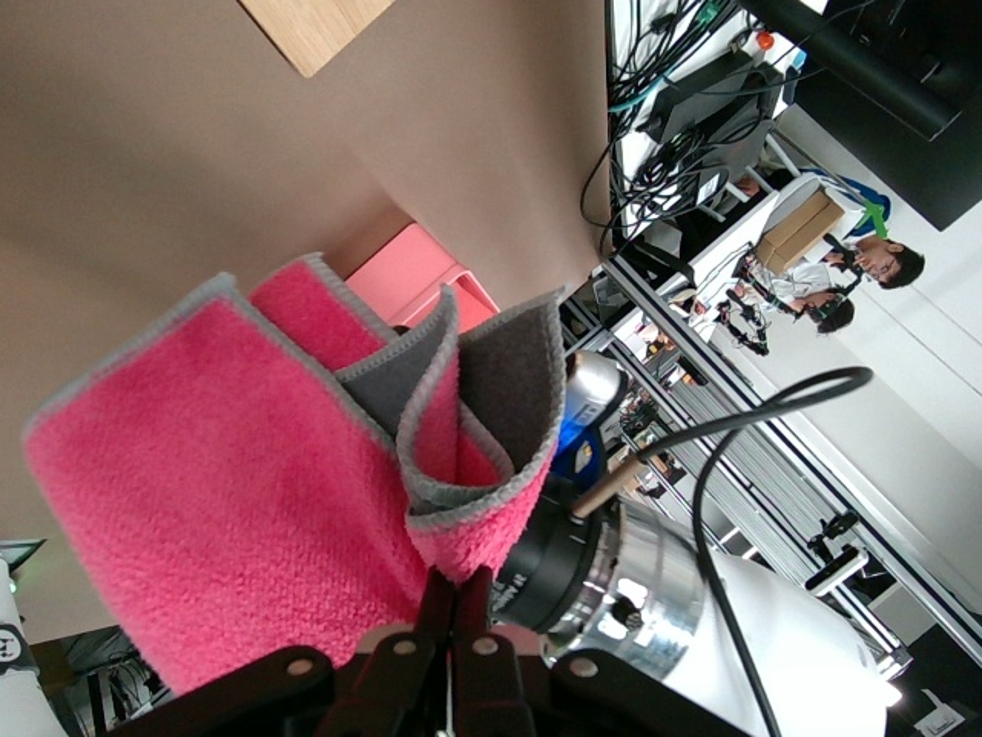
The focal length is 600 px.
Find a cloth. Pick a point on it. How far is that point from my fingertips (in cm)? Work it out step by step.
Where the fingertips would meet: pixel (458, 600), depth ≈ 16.4 cm
Cloth: pixel (232, 492), depth ≈ 18.7 cm
Forward = object depth − fingertip depth = 18.7 − 16.4 = 2.3 cm
Right of the fingertips ≈ -7.3 cm
Down from the fingertips ≈ -2.5 cm
Distance = √(forward² + right² + down²) = √(2.3² + (-7.3)² + (-2.5)²) = 8.1 cm
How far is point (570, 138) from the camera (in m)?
0.884
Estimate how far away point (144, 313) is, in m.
0.590
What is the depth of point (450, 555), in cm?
14.9
